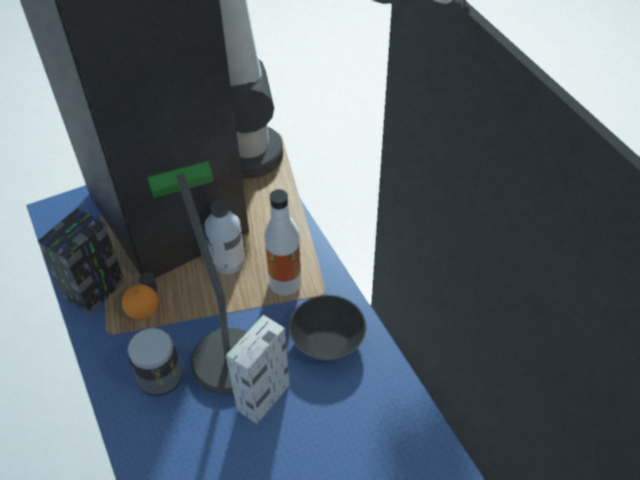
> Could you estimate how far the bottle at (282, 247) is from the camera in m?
1.26 metres.
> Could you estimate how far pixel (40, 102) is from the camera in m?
3.19 metres.
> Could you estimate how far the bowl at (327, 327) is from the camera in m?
1.32 metres.
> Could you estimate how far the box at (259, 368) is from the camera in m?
1.11 metres.
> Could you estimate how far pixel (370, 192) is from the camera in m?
2.83 metres.
